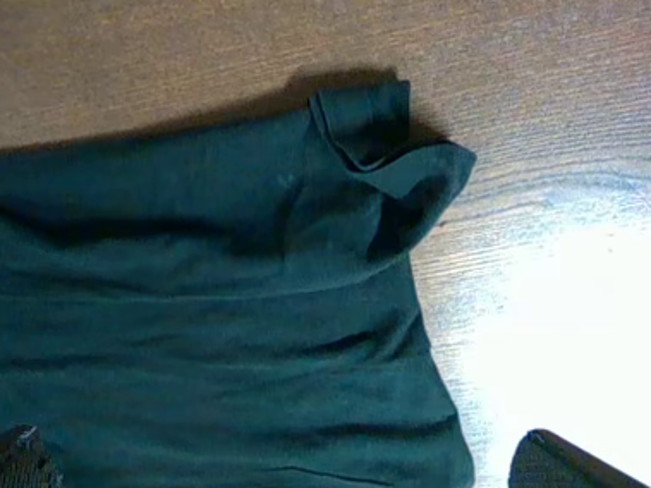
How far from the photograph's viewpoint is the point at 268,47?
0.29 metres

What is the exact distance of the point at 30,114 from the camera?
0.972 feet

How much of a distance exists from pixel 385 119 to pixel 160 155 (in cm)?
12.2

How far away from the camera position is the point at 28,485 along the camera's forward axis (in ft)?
0.28

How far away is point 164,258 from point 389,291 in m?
0.13

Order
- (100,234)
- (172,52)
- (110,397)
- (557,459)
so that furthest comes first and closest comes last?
1. (110,397)
2. (100,234)
3. (172,52)
4. (557,459)

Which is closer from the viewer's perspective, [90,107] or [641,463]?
[90,107]

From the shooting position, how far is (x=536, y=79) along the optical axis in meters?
0.29

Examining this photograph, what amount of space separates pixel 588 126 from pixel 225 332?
227 mm

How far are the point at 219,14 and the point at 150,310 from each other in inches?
6.70

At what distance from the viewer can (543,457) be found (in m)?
0.09

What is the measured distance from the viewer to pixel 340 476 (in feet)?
1.15

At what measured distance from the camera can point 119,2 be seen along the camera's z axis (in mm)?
282

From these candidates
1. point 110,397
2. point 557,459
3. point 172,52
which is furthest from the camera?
point 110,397

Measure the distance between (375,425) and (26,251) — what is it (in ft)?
0.77

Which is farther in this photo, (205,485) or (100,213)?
(205,485)

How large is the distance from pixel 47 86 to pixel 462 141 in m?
0.23

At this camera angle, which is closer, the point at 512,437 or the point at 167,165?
the point at 167,165

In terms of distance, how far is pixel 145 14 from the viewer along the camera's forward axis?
0.931ft

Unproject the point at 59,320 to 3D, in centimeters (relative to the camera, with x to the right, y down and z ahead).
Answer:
(-16.3, 4.7, 32.7)

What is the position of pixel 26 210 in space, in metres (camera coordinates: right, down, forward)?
(-0.173, -0.020, 0.309)

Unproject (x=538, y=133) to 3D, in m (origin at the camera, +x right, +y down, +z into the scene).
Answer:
(0.110, -0.058, 0.301)

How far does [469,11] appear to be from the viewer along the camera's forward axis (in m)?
0.28
